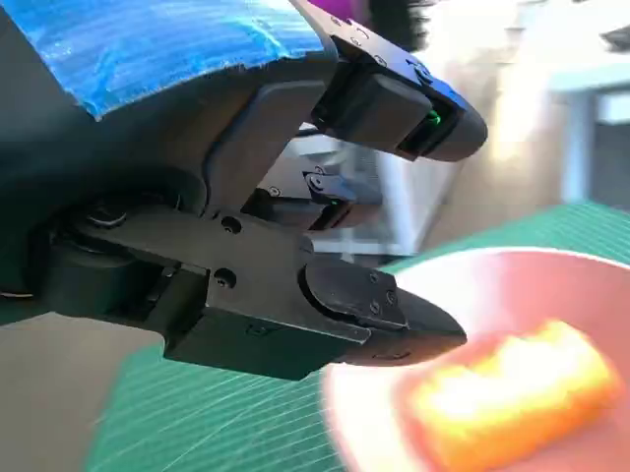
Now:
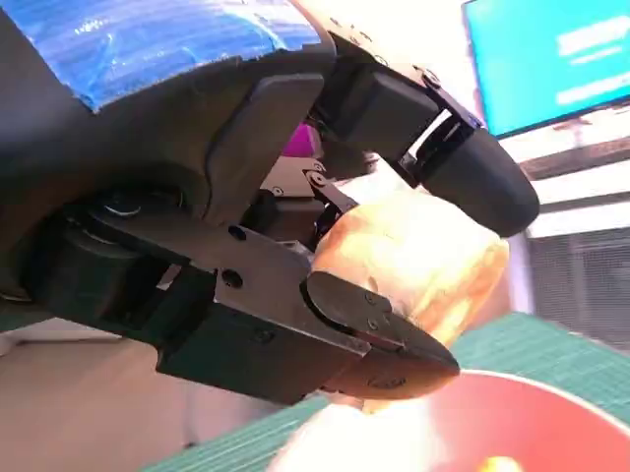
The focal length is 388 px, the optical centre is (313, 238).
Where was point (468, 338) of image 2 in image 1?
[528, 224]
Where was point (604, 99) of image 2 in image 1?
out of view
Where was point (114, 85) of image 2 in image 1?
moved
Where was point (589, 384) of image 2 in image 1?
out of view
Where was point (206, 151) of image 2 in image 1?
on the gripper
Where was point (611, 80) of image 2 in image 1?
out of view
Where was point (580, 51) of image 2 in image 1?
out of view
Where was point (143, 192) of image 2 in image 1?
on the gripper
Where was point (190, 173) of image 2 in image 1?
on the gripper
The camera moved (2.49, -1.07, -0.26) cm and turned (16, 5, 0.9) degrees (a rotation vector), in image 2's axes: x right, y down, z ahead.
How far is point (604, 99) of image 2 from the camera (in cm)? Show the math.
Same point in image 1: out of view, so can't triangulate
Depth by eye ≈ 91.6 cm
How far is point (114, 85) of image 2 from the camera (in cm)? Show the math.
Same point in image 1: it moved, so can't triangulate
Depth by eye ≈ 5.1 cm
